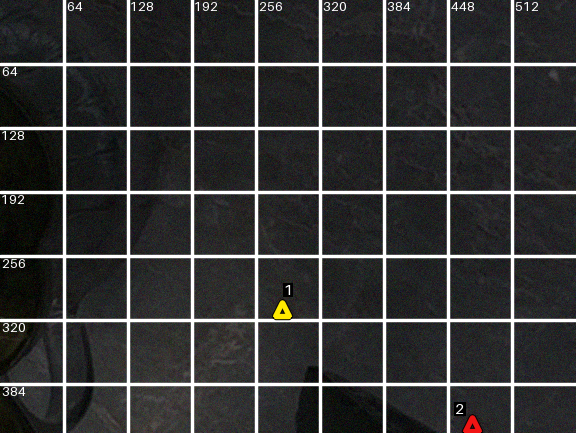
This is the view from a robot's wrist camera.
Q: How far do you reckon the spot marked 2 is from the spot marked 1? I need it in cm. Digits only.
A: 7
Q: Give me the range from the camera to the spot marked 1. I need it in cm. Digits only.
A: 28
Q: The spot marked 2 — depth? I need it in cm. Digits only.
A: 29
